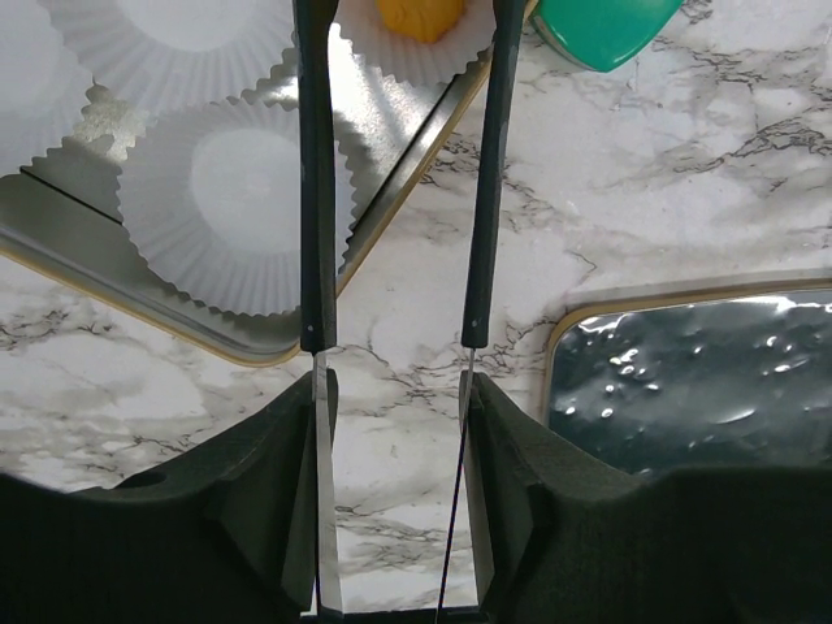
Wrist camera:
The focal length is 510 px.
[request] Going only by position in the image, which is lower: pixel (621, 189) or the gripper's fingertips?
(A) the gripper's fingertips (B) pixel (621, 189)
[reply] A
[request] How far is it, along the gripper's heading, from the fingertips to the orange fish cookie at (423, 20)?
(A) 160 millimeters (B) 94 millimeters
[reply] B
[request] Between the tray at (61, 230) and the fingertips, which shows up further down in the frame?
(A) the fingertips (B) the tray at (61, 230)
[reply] A
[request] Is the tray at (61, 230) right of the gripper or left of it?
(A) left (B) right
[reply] A
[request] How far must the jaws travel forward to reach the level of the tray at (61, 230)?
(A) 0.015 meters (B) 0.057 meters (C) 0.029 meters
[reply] B
